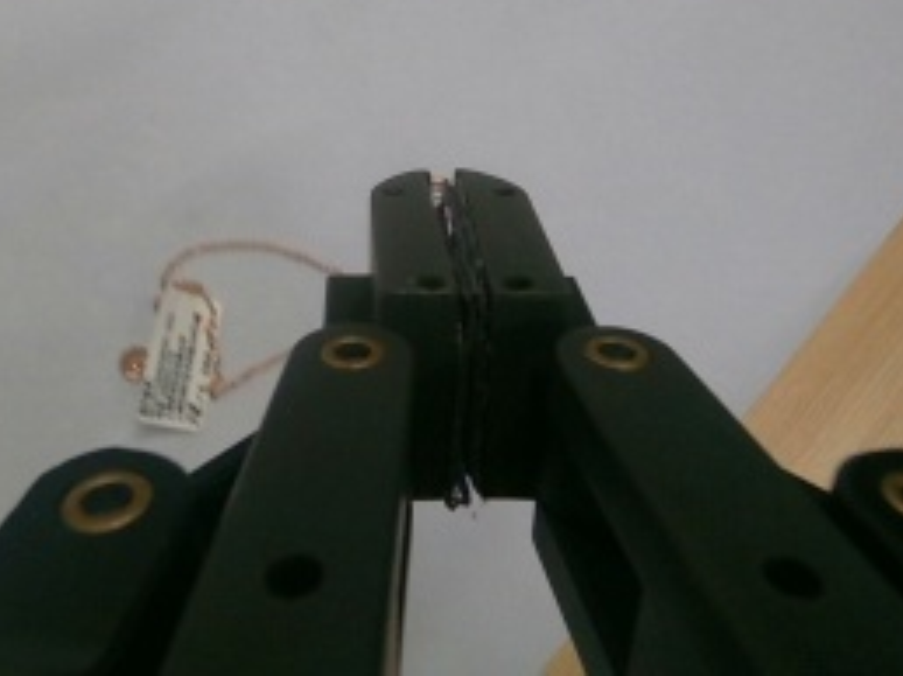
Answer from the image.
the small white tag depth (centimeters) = 16.9
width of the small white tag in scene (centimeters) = 1.5
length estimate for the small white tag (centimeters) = 3.2
